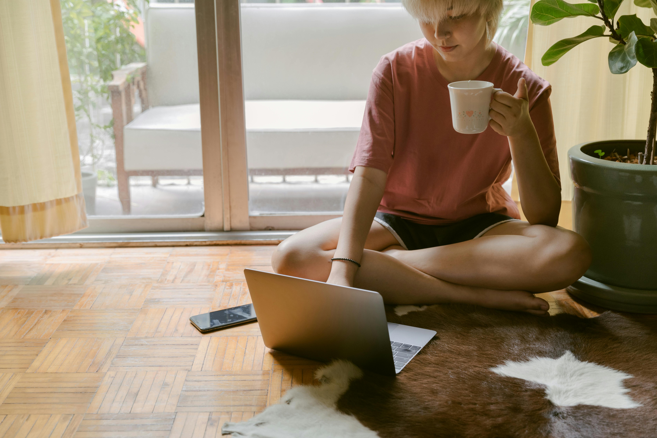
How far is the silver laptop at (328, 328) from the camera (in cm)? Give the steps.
Edge pixels: (250, 292), (436, 333)
Physical span across the view ≈ 38.3 cm
Apparent span = √((436 − 250)² + (333 − 292)²) = 190 px
Focal length ≈ 560 px
Depth = focal length × physical span / apparent span = 560 × 38.3 / 190 = 112.9 cm
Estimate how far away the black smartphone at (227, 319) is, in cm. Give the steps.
Edge pixels: (193, 324), (254, 310)
Physical span across the view ≈ 16.2 cm
Apparent span = √((254 − 193)² + (324 − 310)²) = 63 px
Depth = focal length × physical span / apparent span = 560 × 16.2 / 63 = 144.0 cm
